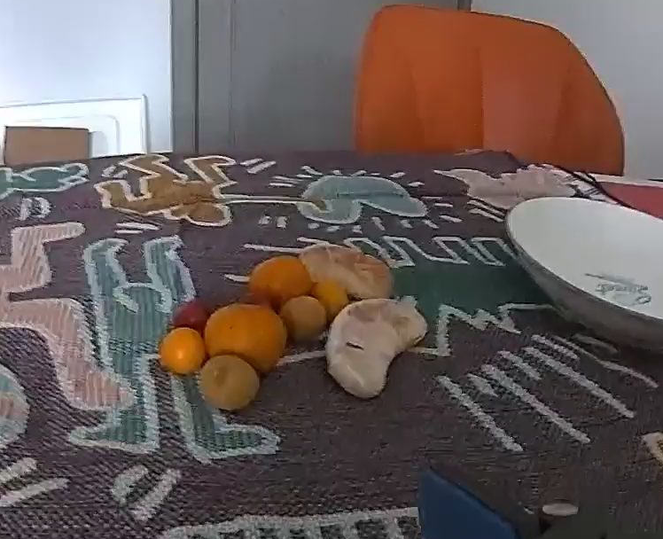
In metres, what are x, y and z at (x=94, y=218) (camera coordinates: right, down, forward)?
(-0.188, -0.042, 0.504)

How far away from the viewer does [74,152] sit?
1.722m

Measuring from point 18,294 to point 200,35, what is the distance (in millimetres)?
1505

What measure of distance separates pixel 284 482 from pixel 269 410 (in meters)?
0.050

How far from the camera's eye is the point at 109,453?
27.6 cm

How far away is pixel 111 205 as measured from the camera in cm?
52.8

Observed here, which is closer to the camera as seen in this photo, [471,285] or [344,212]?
[471,285]

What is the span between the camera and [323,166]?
66.2cm

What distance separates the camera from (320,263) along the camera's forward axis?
0.445 metres

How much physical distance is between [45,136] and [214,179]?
4.277 ft

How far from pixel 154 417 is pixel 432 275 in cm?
23.5

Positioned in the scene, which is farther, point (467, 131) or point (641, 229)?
point (467, 131)

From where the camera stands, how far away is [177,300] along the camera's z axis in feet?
1.302

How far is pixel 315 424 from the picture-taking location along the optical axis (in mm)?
316

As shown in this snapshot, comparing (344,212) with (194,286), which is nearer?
(194,286)

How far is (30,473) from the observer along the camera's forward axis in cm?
25.6

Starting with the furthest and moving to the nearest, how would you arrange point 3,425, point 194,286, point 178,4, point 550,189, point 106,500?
point 178,4 → point 550,189 → point 194,286 → point 3,425 → point 106,500

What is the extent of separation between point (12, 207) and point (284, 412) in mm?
330

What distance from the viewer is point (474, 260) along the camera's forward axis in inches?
19.71

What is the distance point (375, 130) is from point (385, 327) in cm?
56.9

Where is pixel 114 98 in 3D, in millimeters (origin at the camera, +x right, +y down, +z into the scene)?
(-590, -486, 1733)

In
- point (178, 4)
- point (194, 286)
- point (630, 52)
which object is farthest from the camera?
point (178, 4)

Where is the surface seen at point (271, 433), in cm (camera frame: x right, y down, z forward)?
(-2.7, 7.7, 30.6)
